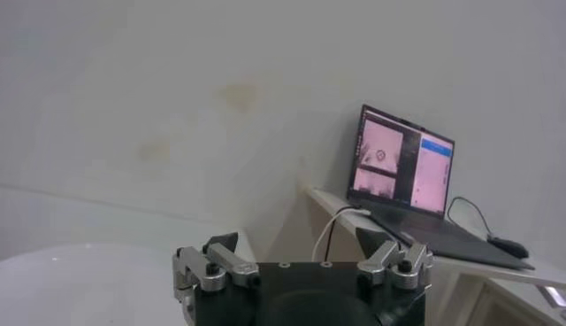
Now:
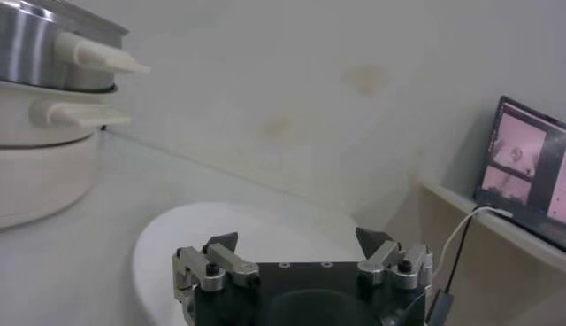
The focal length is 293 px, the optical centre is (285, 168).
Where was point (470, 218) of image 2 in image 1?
[334, 221]
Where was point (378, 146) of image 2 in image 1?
[259, 159]
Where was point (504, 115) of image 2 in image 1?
[367, 121]
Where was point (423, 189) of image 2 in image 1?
[306, 195]
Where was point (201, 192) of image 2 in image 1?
[52, 234]
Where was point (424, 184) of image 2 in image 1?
[307, 190]
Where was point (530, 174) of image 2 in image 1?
[393, 171]
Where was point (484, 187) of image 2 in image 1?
[355, 187]
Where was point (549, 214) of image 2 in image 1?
[412, 204]
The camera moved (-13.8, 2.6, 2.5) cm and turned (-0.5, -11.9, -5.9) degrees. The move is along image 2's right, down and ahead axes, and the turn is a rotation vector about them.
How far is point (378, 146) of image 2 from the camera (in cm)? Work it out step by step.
Same point in image 1: (259, 159)
Lens distortion: small
Corrected for the turn = (259, 159) rotated by (0.5, 11.9, 5.9) degrees = (321, 157)
Shift in x = 321 - 378 = -57 px
Pixels from centre = 321 - 285 = 36 px
Depth = (focal length × move right - pixels from centre × move ahead) / shift = (293 × (-13.8) - 36 × 2.5) / (-57) = (-4043.4 - 90) / (-57) = -4133.4 / (-57) = 72.5 cm
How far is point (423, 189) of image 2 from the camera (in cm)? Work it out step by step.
Same point in image 1: (306, 195)
Lens distortion: small
Corrected for the turn = (306, 195) rotated by (0.5, 11.9, 5.9) degrees = (366, 199)
Shift in x = 366 - 423 = -57 px
Pixels from centre = 366 - 285 = 81 px
Depth = (focal length × move right - pixels from centre × move ahead) / shift = (293 × (-13.8) - 81 × 2.5) / (-57) = (-4043.4 - 202.5) / (-57) = -4245.9 / (-57) = 74.5 cm
